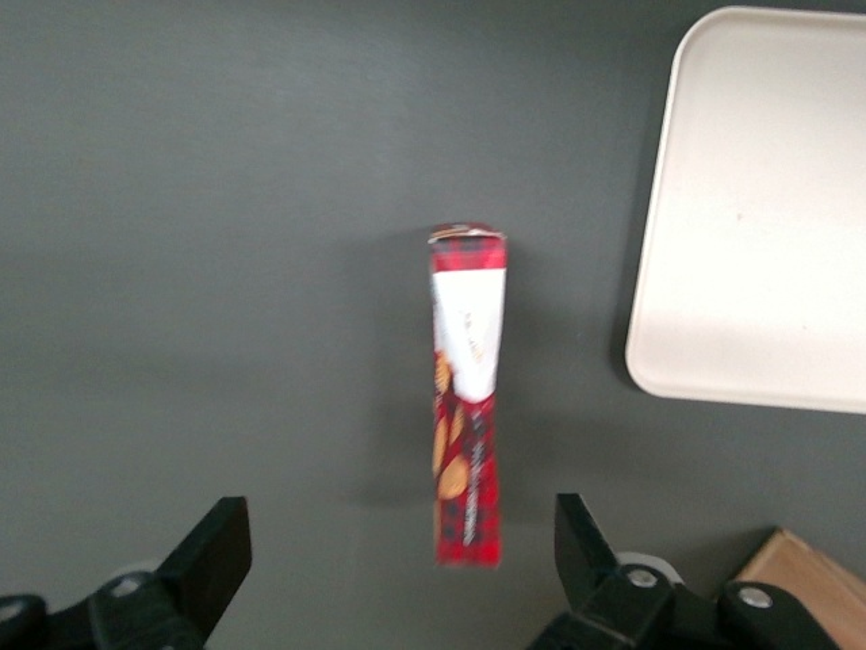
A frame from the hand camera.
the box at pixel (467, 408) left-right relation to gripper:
Right.
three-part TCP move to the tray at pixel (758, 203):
Right: 24.4 cm / up: 10.8 cm / forward: 23.0 cm.
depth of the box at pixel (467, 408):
31.1 cm.
